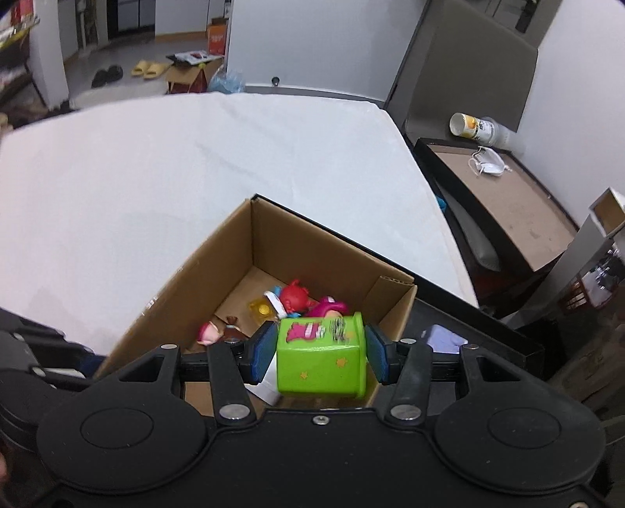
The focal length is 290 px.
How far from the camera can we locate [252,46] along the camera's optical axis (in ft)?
3.717

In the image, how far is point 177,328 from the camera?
20.4 cm

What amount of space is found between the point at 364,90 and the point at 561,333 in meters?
1.499

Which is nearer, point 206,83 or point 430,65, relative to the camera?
point 430,65

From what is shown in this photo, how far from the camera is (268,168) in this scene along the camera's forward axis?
403mm

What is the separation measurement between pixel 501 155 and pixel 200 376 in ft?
2.962

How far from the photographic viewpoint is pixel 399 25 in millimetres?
1101

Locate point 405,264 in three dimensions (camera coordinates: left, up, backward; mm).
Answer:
(-105, -8, -354)

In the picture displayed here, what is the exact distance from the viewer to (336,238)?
223 mm

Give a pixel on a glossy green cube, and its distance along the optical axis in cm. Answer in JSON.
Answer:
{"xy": [320, 360], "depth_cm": 12.5}

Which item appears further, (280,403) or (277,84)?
(277,84)

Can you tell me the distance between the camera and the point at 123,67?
1395mm

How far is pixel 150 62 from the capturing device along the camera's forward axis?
4.444 ft

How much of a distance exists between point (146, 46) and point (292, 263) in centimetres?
274.1

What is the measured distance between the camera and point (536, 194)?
0.635 m

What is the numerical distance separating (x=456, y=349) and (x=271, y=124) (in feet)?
1.464

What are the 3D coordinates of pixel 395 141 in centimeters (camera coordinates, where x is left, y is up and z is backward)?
(-14.2, 22.3, -51.3)

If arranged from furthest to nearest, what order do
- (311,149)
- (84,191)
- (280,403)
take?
(311,149), (84,191), (280,403)
